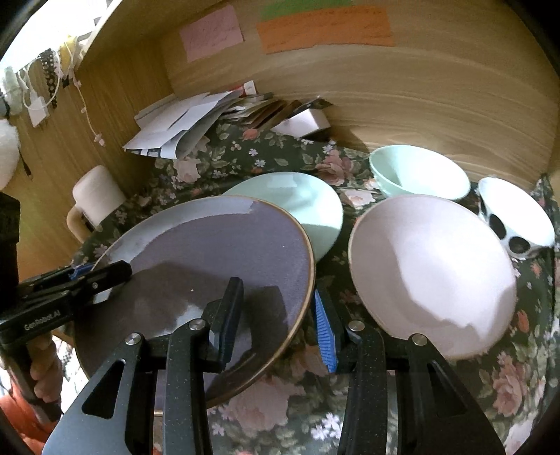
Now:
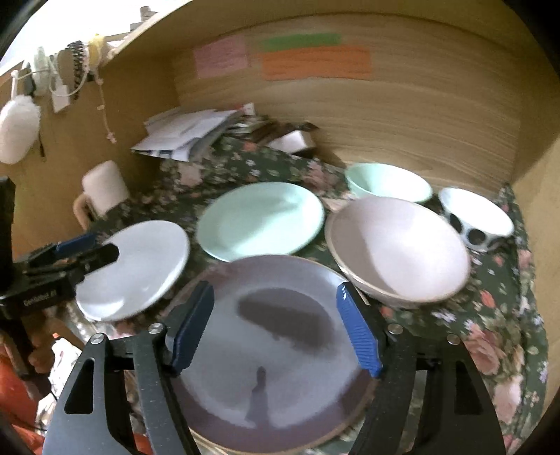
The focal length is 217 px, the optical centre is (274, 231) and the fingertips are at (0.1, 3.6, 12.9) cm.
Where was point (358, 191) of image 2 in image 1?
[384, 183]
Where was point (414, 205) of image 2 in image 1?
[452, 205]
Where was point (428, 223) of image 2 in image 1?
[470, 230]
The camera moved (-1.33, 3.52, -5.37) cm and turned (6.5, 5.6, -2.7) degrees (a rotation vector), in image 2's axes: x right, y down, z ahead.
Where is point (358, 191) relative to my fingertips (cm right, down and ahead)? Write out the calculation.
Same point in image 1: (384, 183)
Lens distortion: noticeable, but triangulation still works here
Without the rotation = (384, 183) rotated by (-6.5, -5.6, 2.7) degrees = (358, 214)
Parallax in y = 214 − 191 = 23 px
Pixels from centre = 214 − 231 = -17 px
Depth = (focal length × move down − pixels from centre × move ahead) ÷ parallax = (217 × 3.52 − (-17) × (-5.37)) ÷ 23 = (763.84 − 91.29) ÷ 23 = 672.55 ÷ 23 = 29.2 cm
Right of the camera ≈ 12.2 cm
Down from the camera ≈ -5.9 cm
Offset = (right, down, depth) − fingertips = (12.2, -5.9, 29.2) − (0.1, 3.6, 12.9) = (12.1, -9.5, 16.3) cm
Would the fingertips close on that exact spot? no
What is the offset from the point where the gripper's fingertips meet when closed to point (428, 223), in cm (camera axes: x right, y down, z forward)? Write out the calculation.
Same point in image 1: (470, 230)
Lens distortion: too large to triangulate
Depth ≈ 21.6 cm
Right of the camera ≈ 18.9 cm
Down from the camera ≈ -1.0 cm
Offset = (right, down, depth) − fingertips = (18.9, -1.0, 21.6) − (0.1, 3.6, 12.9) = (18.8, -4.6, 8.7) cm
Would the fingertips close on that exact spot? no
